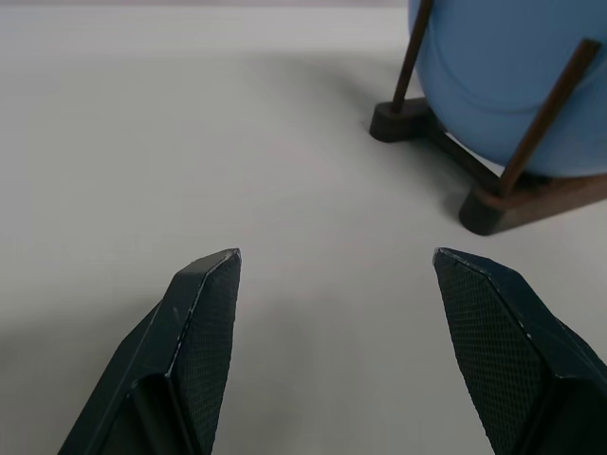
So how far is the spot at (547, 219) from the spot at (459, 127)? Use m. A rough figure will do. roughly 0.07 m
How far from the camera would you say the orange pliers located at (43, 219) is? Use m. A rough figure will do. not in view
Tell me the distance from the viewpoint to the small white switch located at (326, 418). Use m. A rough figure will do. no small white switch visible
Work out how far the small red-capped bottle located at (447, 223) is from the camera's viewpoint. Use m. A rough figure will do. not visible
